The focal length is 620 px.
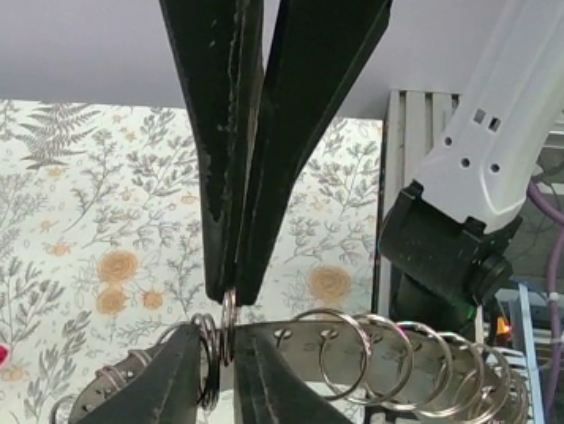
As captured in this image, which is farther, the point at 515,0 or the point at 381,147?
the point at 381,147

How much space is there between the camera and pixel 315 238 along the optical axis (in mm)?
605

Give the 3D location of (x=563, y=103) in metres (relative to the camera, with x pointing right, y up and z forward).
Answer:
(0.165, 0.063, 0.382)

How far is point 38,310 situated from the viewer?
54.8cm

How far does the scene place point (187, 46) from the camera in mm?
101

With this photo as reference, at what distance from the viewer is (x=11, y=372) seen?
0.50 metres

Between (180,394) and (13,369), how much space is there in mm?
473

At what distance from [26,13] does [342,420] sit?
0.77 metres

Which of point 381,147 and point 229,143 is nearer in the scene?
point 229,143

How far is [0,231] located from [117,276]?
0.15 m

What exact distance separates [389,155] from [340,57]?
1.946 feet

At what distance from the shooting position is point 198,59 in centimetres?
10.2

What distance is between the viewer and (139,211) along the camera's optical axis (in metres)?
0.63

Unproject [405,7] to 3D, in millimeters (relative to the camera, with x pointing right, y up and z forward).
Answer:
(130, 217, 687)

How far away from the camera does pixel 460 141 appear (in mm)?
407

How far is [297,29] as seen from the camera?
0.317 ft

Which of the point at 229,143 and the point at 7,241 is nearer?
the point at 229,143
